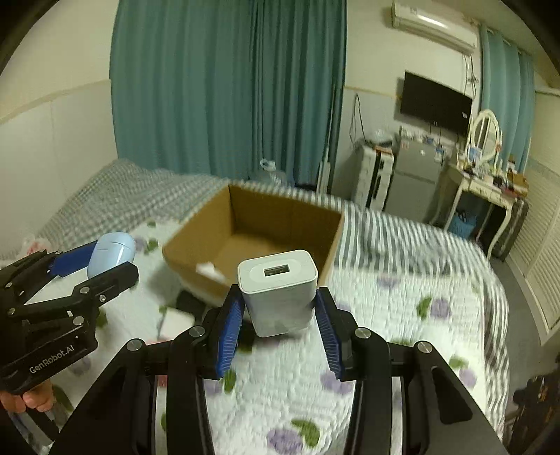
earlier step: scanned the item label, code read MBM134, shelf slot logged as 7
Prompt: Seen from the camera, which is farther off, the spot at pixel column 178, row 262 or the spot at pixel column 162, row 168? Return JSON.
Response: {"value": "spot at pixel column 162, row 168"}

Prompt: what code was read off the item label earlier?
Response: MBM134

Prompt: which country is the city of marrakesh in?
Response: morocco

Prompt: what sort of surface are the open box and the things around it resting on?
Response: they're on a bed with a white, flower-patterned cover.

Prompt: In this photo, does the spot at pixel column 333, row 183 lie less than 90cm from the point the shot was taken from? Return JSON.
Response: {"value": false}

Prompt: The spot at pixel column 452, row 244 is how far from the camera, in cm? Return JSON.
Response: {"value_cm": 43.8}

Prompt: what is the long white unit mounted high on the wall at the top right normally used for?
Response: it's an air conditioner, used for cooling the room.

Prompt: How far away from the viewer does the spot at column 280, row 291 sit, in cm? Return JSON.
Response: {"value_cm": 10.1}

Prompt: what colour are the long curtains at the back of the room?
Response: they're a blue-green teal colour.

